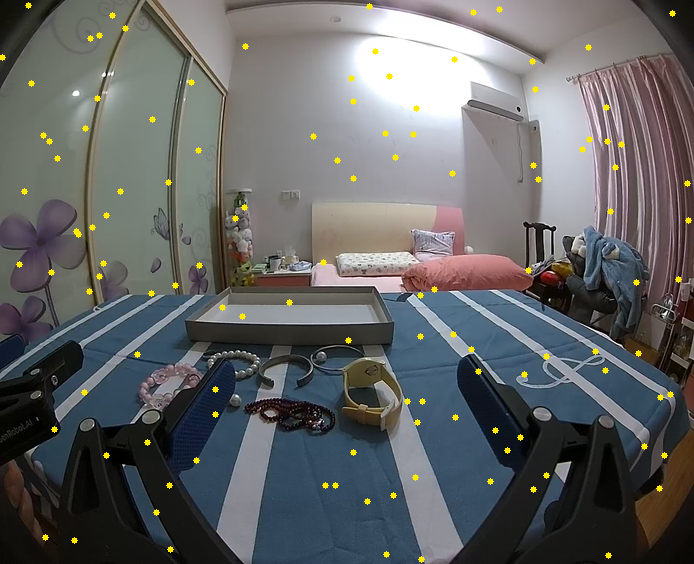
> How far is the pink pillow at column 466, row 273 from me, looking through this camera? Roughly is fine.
Roughly 132 centimetres.
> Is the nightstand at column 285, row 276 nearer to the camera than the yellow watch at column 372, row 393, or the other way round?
The yellow watch.
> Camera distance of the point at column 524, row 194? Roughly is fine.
Roughly 252 centimetres.
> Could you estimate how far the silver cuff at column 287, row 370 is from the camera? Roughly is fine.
Roughly 32 centimetres.
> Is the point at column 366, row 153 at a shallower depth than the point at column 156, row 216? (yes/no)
No.
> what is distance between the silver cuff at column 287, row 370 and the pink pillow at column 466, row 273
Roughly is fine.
Roughly 124 centimetres.
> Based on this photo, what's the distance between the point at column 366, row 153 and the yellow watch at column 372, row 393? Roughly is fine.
Roughly 242 centimetres.
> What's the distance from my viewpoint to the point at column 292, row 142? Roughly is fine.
Roughly 221 centimetres.
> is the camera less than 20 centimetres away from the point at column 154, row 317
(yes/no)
No.
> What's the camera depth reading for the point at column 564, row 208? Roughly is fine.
Roughly 204 centimetres.
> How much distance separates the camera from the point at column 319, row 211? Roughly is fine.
Roughly 233 centimetres.
